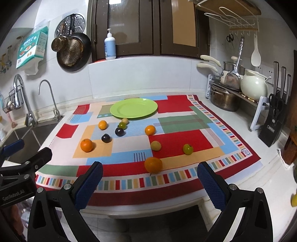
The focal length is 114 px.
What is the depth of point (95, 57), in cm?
51.9
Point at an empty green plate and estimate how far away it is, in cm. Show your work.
Location: (134, 108)
Edges: (109, 110), (157, 106)
Apparent size = √((157 - 109)² + (110 - 106)²) = 48 px
Physical size ≈ 22.0 cm
Depth = focal length × physical size / apparent size = 114 × 22.0 / 48 = 52.2 cm
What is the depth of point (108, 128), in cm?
40.8
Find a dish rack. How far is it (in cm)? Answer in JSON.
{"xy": [240, 95], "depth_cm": 39.6}
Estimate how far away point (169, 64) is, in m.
0.562
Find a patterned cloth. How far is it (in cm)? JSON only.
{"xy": [178, 138], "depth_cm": 35.6}
